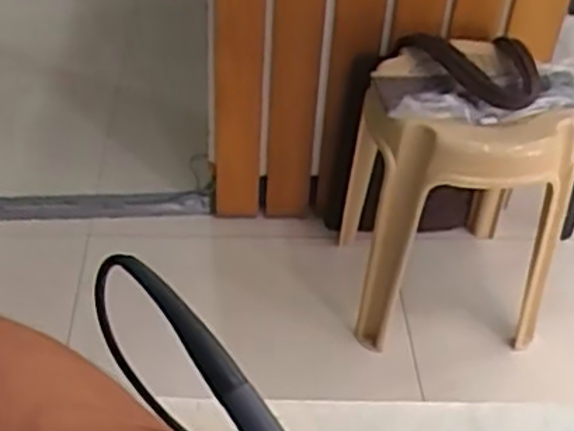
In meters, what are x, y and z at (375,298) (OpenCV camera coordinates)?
(0.152, 0.142, 1.414)

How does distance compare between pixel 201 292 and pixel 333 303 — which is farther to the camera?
pixel 201 292

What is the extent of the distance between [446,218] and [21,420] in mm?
1367

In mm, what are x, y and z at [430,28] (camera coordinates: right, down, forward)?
(233, -305, 1341)

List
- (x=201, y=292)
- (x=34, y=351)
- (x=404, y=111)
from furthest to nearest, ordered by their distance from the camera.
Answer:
(x=201, y=292) → (x=404, y=111) → (x=34, y=351)

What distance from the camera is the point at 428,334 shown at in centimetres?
155.8

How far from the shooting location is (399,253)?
4.411ft

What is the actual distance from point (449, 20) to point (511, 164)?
0.266m

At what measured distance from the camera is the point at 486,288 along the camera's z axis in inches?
58.56

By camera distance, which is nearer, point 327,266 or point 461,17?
point 461,17

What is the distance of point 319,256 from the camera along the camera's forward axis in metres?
1.648

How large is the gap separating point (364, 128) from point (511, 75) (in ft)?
0.788

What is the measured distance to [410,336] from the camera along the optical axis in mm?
1581

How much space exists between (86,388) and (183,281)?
54.65 inches

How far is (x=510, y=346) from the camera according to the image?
1491 mm

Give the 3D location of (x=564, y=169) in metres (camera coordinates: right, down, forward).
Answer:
(0.410, -0.068, 1.220)

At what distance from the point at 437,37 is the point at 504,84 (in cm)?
18.3

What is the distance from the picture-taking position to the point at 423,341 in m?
1.562

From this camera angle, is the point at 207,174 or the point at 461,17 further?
the point at 207,174

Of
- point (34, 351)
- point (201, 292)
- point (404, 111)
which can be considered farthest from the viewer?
point (201, 292)

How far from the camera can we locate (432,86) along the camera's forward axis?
130.8cm

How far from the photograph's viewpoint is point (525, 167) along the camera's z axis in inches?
46.53

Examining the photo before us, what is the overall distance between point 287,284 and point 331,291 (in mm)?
104
